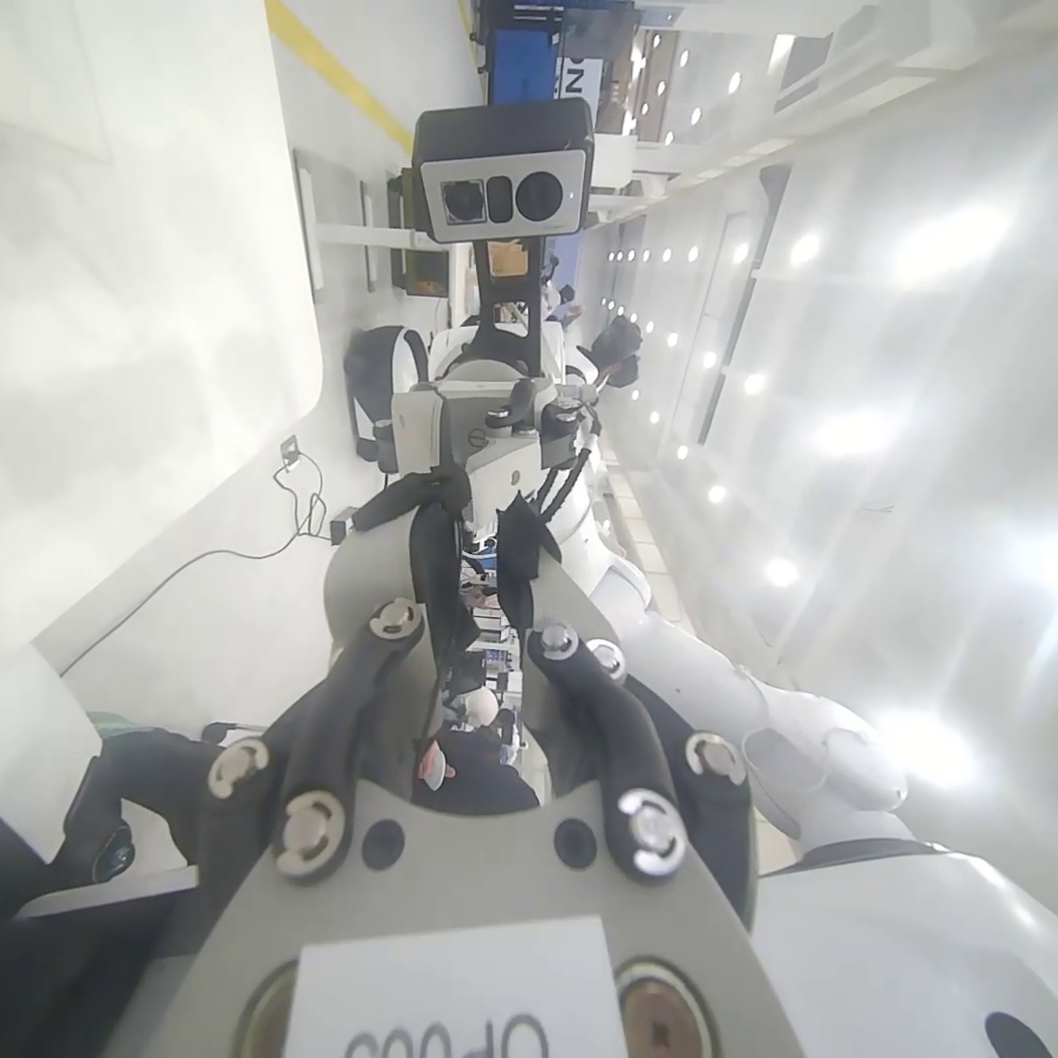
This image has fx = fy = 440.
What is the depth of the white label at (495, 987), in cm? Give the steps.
Physical size ≈ 3.3 cm
Edges: (296, 987), (614, 987)
Apparent size = 614 − 296 = 318 px
Depth = focal length × physical size / apparent size = 440 × 3.3 / 318 = 4.6 cm
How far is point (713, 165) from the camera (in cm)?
528.5
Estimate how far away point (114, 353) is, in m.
0.252
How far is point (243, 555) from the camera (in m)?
1.457
